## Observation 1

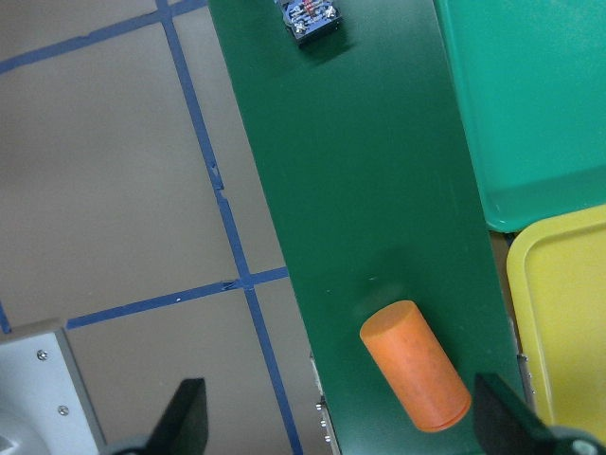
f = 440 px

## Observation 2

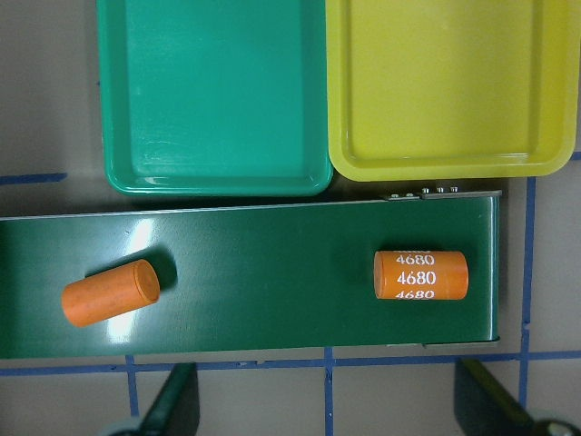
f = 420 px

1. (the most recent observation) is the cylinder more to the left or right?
Left
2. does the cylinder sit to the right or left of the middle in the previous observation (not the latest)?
Right
